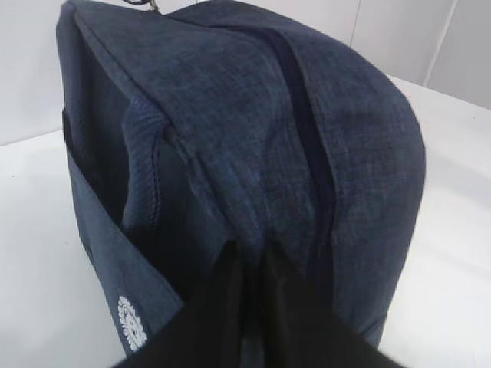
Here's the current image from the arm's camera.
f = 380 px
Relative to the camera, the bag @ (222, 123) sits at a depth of 11.8 centimeters.
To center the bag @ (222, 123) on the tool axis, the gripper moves 1.0 centimeters to the left and 4.5 centimeters up.
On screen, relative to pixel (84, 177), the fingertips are lower.
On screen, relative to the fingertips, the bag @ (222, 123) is higher.
